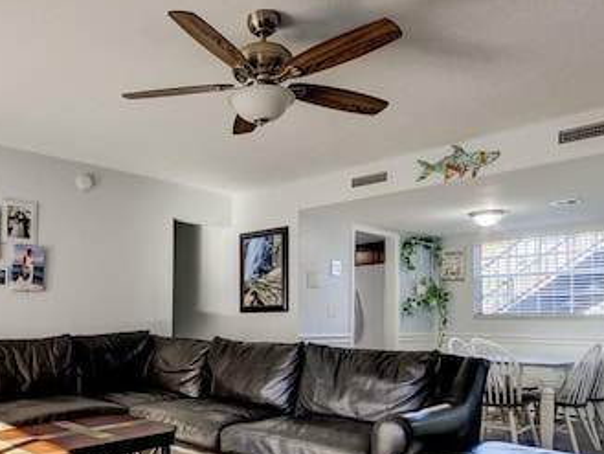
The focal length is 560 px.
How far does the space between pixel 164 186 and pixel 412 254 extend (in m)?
3.43

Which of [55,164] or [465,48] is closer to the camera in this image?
[465,48]

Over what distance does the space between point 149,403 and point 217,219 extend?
2.76 m

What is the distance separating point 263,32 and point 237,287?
3883 mm

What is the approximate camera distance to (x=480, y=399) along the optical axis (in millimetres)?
3158

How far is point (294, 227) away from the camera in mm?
5742

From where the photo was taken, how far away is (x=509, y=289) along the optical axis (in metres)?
7.32

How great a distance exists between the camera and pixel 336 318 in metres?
6.17

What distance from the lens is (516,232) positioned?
7.29 m

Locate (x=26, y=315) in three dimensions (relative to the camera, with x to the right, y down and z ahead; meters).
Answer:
(-2.27, 0.72, 4.26)

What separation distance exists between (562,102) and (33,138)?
3.64 m

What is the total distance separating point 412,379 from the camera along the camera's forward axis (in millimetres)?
3249

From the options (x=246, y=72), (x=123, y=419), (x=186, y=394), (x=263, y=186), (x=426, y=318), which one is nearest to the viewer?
(x=246, y=72)

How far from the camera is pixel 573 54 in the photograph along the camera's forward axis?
3.28m

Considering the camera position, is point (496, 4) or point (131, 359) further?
point (131, 359)

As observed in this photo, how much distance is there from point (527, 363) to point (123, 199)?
3.81 meters

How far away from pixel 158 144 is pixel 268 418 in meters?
2.29

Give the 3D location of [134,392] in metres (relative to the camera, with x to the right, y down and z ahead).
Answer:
(-1.32, 1.31, 4.19)

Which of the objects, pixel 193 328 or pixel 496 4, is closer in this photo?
pixel 496 4

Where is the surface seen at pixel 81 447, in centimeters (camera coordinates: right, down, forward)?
(-99, 99, 232)

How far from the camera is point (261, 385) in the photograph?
12.4 feet

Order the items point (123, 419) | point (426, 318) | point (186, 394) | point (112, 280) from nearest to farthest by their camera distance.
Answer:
point (123, 419), point (186, 394), point (112, 280), point (426, 318)

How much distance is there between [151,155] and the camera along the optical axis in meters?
4.71
